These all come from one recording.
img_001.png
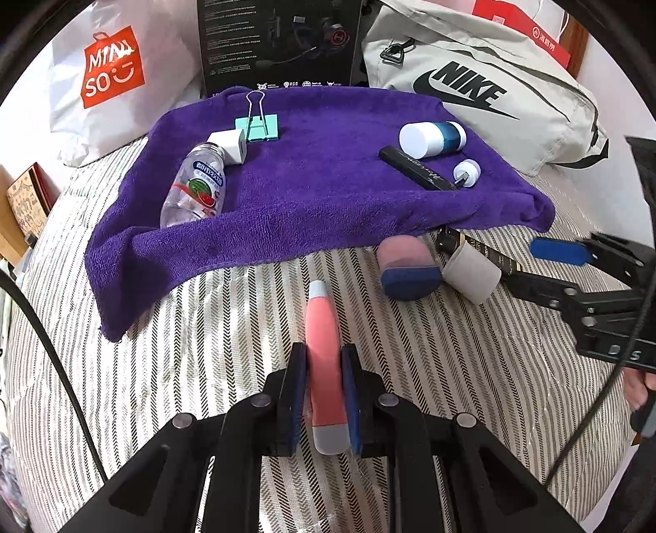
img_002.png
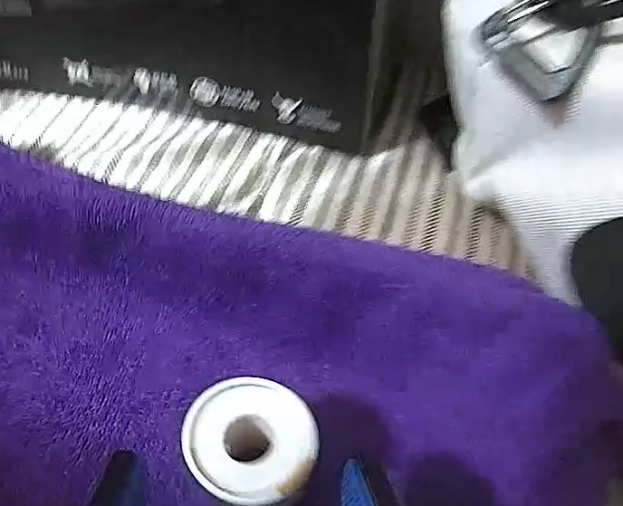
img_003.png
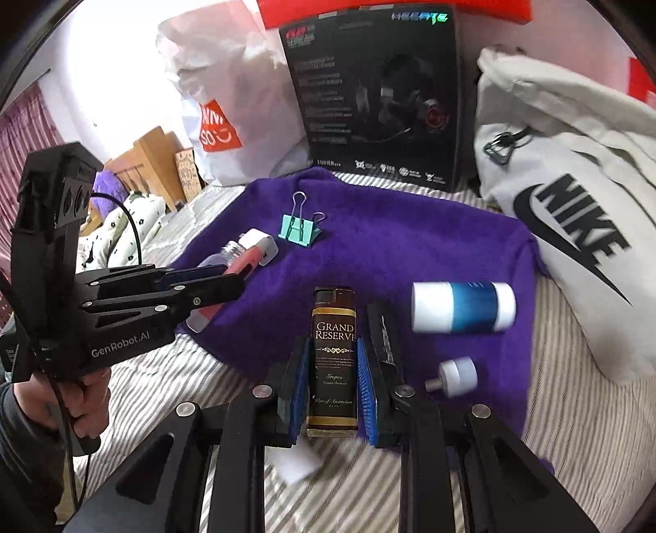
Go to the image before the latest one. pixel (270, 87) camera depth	20.6 centimetres
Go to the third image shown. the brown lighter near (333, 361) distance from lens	11.2 centimetres
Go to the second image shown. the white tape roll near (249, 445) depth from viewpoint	12.3 centimetres
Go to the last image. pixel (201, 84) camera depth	20.6 centimetres
